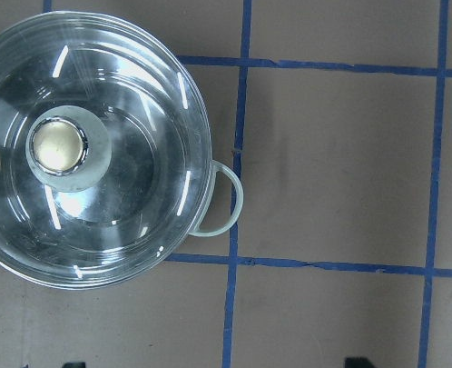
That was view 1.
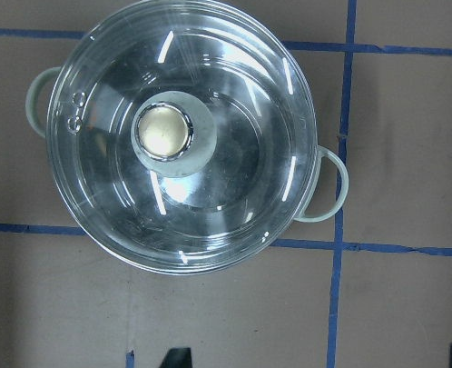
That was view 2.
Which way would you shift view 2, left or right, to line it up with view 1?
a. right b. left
b
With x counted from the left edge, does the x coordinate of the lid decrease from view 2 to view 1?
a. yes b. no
a
